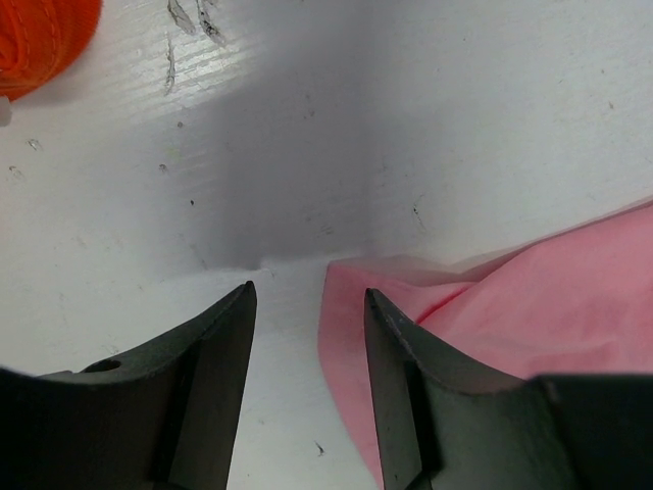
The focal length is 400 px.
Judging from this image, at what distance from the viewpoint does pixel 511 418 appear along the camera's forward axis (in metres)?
0.040

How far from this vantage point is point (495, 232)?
0.167m

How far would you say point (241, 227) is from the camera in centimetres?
15.4

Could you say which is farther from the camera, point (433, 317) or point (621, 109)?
point (433, 317)

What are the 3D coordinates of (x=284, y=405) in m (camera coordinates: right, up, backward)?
(-0.021, -0.080, -0.202)

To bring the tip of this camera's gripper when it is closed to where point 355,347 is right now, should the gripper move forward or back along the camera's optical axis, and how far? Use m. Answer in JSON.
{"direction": "forward", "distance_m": 0.039}

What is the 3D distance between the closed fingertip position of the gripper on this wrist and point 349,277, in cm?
2.7

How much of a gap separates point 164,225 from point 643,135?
0.615 feet

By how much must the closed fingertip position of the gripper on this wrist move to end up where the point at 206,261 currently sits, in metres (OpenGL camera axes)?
(-0.041, 0.012, -0.010)

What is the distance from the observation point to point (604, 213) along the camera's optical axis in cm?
16.8

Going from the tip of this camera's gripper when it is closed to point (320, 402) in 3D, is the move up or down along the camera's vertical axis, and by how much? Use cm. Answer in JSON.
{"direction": "down", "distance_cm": 6.2}

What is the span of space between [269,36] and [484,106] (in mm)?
78

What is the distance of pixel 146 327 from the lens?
0.171 meters

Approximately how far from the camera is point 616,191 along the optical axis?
16.4 cm

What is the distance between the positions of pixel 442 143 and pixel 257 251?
0.082 m

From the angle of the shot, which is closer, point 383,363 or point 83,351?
point 383,363

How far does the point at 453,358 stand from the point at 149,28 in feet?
0.415

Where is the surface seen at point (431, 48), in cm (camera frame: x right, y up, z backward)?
(3.5, 6.6, -13.1)

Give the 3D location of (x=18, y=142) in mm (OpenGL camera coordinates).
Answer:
(-102, 35, -132)

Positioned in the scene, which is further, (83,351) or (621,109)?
(83,351)

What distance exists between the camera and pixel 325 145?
14.3 centimetres

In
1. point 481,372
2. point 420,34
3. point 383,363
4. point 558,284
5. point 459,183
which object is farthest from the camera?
point 558,284

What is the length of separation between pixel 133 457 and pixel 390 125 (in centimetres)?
12.3

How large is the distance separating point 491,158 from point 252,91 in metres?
0.091

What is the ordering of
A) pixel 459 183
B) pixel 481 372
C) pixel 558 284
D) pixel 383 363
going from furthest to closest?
pixel 558 284 → pixel 459 183 → pixel 383 363 → pixel 481 372

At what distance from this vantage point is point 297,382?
19.5cm

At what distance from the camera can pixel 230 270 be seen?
0.162m
